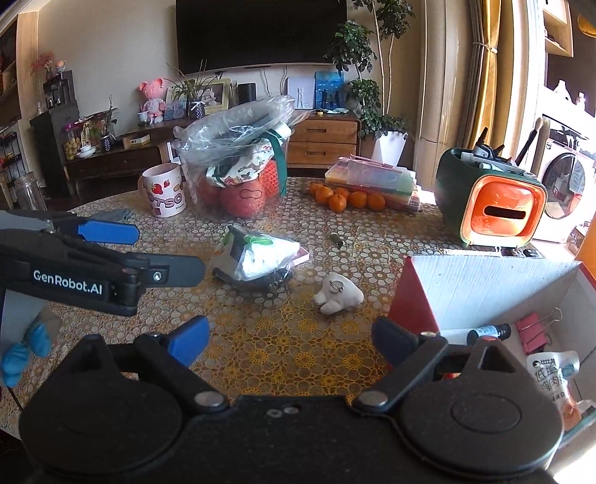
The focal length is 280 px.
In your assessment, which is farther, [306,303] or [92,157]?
[92,157]

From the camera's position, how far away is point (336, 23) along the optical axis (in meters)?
1.29

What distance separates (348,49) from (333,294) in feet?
5.18

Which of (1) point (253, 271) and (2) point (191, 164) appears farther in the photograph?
(2) point (191, 164)

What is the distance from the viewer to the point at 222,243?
0.36m

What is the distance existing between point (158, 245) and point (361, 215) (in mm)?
370

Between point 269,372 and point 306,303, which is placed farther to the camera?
point 306,303

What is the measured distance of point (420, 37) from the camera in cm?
118.1

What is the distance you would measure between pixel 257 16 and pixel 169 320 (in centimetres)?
191.7

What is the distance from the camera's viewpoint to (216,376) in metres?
0.25

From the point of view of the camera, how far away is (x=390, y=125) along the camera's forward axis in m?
1.47

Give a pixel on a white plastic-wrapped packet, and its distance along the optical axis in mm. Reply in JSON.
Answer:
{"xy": [257, 255], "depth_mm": 303}

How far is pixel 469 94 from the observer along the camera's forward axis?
1.10m

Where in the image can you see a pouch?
(555, 376)

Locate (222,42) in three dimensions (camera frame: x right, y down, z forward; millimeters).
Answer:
(-473, -1436, 1435)

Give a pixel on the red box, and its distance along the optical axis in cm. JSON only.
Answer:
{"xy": [414, 298], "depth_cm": 20.5}

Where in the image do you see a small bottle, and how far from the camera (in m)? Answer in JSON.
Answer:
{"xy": [488, 331], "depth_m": 0.240}

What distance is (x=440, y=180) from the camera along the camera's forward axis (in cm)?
44.7

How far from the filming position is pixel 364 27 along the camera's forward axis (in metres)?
1.22

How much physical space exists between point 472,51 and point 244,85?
148.0cm

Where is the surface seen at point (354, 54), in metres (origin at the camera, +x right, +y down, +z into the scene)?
(0.363, -1.179, 1.295)
